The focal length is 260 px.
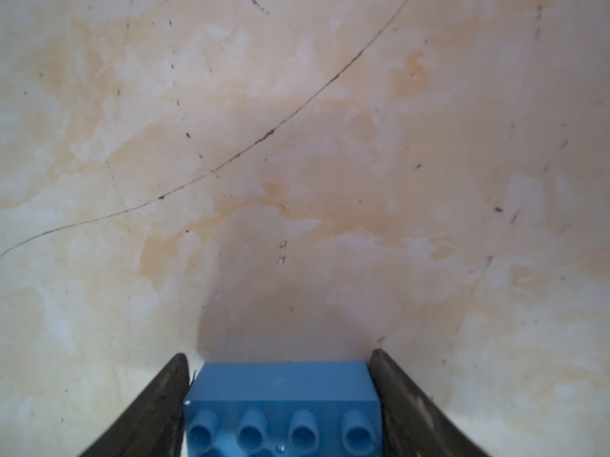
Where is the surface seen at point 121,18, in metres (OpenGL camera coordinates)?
(-0.071, 0.076, -0.090)

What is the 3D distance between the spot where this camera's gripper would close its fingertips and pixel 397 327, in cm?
4.6

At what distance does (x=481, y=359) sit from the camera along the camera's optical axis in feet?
0.34

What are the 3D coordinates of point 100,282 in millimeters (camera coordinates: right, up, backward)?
(-86, -21, -99)

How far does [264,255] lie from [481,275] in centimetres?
7.9

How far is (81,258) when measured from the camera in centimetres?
9.8

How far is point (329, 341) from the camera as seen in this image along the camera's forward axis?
0.333ft

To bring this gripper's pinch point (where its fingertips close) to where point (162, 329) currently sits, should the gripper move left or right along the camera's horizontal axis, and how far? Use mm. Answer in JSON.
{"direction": "left", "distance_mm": 49}

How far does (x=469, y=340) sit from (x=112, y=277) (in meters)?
0.14

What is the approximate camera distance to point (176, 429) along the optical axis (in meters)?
0.08

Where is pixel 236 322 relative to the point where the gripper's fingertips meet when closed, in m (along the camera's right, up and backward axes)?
(-0.018, 0.013, -0.005)

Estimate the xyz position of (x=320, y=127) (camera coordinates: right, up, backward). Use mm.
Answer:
(5, 35, -95)

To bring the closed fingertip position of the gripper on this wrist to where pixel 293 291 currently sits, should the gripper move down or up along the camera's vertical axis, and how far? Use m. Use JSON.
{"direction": "up", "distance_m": 0.025}

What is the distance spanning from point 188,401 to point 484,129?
131mm

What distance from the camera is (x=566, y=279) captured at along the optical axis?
0.10 m

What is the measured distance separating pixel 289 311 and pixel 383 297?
0.118ft

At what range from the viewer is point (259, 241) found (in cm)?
9.8

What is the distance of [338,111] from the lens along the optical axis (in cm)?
9.4

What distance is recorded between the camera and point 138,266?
0.10 metres

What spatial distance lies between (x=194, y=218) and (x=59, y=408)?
101 mm

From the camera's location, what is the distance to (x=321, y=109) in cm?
9.4

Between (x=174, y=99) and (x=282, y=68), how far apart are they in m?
0.04
